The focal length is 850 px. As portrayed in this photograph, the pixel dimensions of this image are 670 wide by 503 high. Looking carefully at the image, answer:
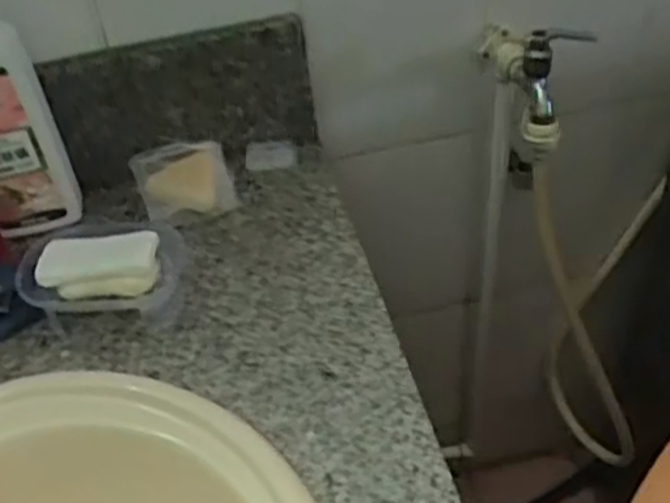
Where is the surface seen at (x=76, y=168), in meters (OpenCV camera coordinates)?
(-0.267, -0.086, 0.875)

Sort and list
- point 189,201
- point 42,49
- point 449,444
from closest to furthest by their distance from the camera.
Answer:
point 42,49
point 189,201
point 449,444

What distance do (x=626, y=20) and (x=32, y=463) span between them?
29.38 inches

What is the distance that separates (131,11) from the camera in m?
0.906

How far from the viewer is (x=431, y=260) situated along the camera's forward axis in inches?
43.96

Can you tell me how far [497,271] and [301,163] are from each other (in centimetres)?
38.0

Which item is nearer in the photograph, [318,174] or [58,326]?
[58,326]

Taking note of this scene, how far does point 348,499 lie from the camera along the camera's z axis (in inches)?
24.96

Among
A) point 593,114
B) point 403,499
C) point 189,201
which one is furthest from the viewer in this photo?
point 593,114

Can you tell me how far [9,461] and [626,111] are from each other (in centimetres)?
72.9

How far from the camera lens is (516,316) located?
4.072 feet

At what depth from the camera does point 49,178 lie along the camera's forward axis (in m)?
0.826

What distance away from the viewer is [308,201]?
866 mm

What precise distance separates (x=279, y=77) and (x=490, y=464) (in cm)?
84.3

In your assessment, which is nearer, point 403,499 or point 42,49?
point 403,499

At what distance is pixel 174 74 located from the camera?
0.826 m

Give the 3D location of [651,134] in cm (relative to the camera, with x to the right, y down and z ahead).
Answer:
(36.9, -13.7, 99.9)

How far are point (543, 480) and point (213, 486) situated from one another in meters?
0.950

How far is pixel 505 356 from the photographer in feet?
4.253

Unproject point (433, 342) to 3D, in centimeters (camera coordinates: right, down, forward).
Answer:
(14.5, 13.3, 125.0)

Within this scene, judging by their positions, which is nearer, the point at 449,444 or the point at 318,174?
the point at 318,174

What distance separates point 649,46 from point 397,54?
1.055 feet

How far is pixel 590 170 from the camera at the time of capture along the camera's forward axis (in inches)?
40.29
